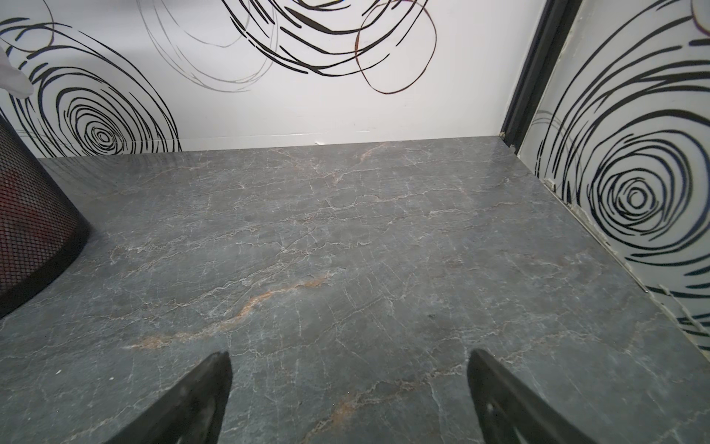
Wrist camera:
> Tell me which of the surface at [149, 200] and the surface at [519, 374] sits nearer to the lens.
The surface at [519, 374].
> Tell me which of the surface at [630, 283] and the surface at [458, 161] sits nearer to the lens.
The surface at [630, 283].
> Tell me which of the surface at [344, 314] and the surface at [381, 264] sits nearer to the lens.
The surface at [344, 314].
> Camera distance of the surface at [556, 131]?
Around 14.2 in.
